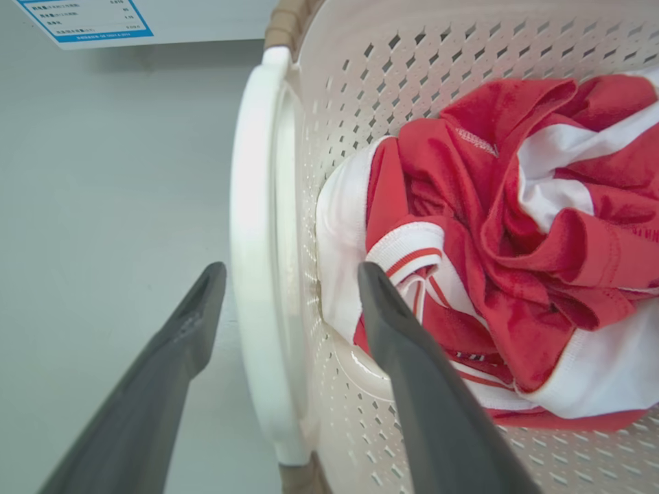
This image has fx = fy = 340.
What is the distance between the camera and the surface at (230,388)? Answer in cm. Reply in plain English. The camera sees the surface at (230,388) at a depth of 24.4 cm.
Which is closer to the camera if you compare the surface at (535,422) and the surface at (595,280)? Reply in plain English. Of the surface at (535,422) and the surface at (595,280), the lower depth value goes to the surface at (595,280).
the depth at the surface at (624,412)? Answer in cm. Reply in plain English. The depth at the surface at (624,412) is 18.2 cm.
